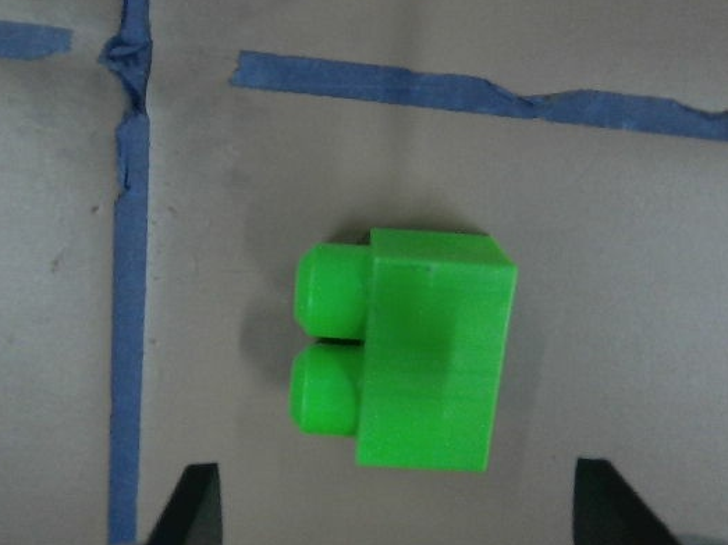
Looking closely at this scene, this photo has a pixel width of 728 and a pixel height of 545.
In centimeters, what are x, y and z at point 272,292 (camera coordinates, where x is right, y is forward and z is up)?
(-2.8, 20.0, -0.6)

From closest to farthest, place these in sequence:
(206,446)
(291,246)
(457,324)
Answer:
(457,324)
(291,246)
(206,446)

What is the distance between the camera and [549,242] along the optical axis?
19.8cm

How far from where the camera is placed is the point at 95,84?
178 millimetres

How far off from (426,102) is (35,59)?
4.34 inches

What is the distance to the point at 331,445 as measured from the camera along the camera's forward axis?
21.7 centimetres

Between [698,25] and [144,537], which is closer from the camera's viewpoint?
[698,25]

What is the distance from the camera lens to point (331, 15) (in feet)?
0.575

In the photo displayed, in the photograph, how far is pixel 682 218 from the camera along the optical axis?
0.645ft

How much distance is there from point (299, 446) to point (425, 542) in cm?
5.8

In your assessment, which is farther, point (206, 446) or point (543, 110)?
point (206, 446)

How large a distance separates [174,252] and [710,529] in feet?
0.677

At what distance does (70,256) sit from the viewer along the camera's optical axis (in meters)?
0.194

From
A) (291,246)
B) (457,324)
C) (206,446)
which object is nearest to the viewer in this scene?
(457,324)

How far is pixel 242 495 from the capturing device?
0.728ft

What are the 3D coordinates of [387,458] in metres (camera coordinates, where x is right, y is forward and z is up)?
(0.006, 0.181, -0.051)

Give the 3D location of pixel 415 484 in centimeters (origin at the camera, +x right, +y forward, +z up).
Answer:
(1.7, 22.2, -7.2)

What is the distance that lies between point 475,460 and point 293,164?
0.099 m

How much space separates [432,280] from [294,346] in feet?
0.197

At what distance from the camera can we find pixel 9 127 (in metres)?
0.181

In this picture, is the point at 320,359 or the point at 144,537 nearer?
the point at 320,359

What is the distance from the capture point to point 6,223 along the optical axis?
0.190 metres

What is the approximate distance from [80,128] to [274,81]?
0.190 ft
